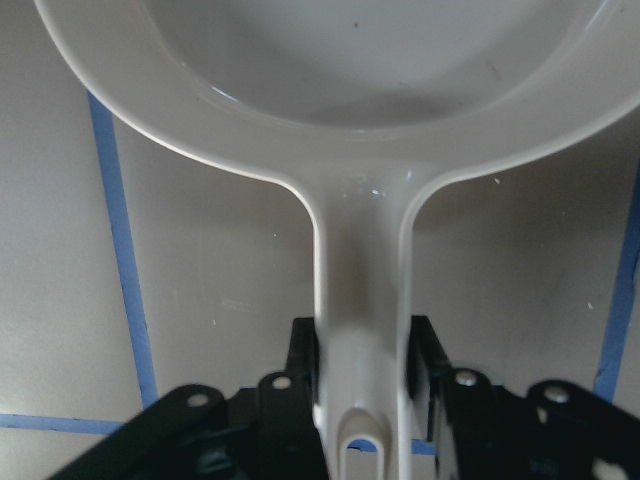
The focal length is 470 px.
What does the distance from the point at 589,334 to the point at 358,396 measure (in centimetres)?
13.3

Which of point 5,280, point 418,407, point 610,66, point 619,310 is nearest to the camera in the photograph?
point 418,407

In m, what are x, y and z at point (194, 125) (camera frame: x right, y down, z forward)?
(-0.048, -0.040, 0.167)

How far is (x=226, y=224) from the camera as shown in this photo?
222mm

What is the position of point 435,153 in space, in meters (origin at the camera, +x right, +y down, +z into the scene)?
(0.037, -0.029, 0.160)

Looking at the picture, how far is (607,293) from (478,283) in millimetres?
59

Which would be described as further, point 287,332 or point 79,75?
point 287,332

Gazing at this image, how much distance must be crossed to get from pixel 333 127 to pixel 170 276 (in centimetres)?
11.0

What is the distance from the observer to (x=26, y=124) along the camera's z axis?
21.6 cm

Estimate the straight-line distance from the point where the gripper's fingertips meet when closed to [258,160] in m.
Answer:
0.07

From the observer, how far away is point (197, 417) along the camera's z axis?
0.321 feet

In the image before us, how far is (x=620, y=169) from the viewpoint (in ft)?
0.65

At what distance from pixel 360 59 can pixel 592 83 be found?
8.5cm

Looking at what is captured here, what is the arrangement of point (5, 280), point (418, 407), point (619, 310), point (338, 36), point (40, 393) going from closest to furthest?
point (418, 407)
point (338, 36)
point (619, 310)
point (5, 280)
point (40, 393)

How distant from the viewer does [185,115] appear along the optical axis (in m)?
0.17

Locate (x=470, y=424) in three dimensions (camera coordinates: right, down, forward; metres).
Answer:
(0.026, 0.034, 0.086)

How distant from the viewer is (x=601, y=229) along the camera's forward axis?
207mm

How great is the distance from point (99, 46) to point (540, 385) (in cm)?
16.9

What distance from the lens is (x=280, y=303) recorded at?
232mm

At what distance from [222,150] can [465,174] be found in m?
0.08

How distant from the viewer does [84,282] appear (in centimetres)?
23.8

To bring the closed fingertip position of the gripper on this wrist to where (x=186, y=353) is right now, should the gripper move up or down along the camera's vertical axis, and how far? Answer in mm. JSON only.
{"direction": "down", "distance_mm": 22}

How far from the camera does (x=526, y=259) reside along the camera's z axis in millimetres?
214

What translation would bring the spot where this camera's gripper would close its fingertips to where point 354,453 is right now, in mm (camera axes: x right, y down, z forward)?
(3, 76, 89)

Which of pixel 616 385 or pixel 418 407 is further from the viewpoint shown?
pixel 616 385

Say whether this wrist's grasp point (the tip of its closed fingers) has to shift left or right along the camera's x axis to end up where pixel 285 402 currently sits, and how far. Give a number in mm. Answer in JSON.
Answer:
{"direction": "left", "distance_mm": 21}
